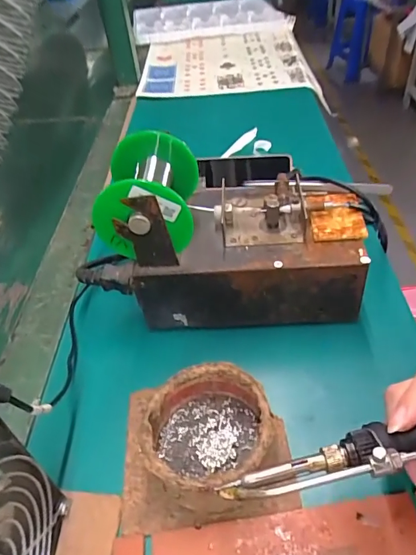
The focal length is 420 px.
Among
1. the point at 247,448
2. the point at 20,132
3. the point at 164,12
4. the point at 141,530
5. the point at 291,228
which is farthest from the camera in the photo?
the point at 164,12

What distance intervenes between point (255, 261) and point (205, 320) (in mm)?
72

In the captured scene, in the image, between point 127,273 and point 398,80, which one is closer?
point 127,273

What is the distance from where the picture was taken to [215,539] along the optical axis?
0.240 m

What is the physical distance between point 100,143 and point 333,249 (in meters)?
0.462

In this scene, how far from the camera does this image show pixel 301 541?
0.232m

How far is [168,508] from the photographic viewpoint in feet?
0.843

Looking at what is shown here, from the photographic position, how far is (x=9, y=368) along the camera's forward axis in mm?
352

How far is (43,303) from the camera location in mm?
405

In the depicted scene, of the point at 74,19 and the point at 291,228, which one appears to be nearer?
the point at 291,228

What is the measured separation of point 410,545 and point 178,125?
762mm

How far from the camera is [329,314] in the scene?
1.124 feet

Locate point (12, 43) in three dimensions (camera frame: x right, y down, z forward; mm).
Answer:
(-183, -220, 411)

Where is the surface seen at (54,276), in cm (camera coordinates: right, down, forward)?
(-15.3, -0.1, 43.0)

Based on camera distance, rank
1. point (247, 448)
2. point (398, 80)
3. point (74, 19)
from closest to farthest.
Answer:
point (247, 448)
point (74, 19)
point (398, 80)

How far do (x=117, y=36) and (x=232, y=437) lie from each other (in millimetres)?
673

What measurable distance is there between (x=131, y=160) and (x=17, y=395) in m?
0.204

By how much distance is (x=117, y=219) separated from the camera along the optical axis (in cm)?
29.2

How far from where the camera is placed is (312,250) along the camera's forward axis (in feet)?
1.045

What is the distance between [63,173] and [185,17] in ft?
1.921

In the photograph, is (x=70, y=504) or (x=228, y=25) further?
(x=228, y=25)

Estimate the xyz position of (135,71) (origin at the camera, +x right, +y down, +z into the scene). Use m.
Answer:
(-0.130, -0.373, 0.779)

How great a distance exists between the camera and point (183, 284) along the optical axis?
0.324m
